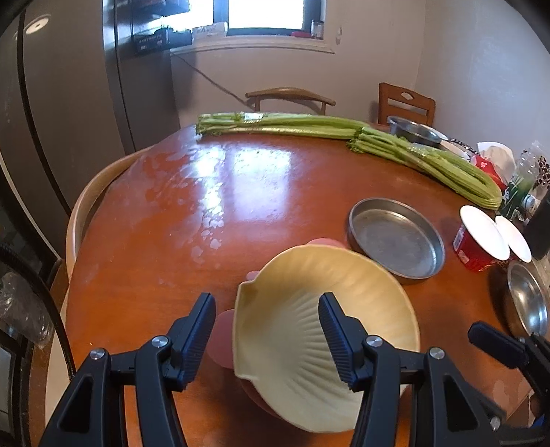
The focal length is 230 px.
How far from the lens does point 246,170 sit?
14.39 inches

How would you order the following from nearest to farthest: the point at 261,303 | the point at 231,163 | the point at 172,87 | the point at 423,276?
the point at 261,303 < the point at 423,276 < the point at 231,163 < the point at 172,87

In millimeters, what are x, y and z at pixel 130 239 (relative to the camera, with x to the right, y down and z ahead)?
(-182, 17, 242)

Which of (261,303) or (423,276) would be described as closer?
(261,303)

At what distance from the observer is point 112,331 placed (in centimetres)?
15.6

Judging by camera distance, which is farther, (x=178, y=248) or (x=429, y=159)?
(x=429, y=159)

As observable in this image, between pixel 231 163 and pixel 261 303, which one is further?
pixel 231 163

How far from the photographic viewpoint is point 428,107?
3.242 ft

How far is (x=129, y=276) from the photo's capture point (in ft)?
0.668

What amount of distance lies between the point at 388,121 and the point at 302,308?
56.7 cm

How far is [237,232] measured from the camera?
0.261m

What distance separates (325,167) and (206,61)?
109.5 cm

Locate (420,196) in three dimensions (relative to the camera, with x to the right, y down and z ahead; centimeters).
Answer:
(26.8, -5.4, 35.2)

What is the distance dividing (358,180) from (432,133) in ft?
1.309

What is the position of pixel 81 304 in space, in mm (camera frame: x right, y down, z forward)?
(-215, 86, 168)

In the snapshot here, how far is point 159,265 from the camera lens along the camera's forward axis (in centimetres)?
21.9

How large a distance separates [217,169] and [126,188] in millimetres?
165

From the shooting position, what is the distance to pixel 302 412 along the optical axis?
0.321 ft

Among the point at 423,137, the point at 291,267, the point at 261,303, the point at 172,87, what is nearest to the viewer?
the point at 261,303

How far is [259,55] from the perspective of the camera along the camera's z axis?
990 millimetres

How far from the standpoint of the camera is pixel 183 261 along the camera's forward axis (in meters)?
0.226

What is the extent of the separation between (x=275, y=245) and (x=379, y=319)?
13.6 centimetres

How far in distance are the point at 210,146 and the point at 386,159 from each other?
0.383 m
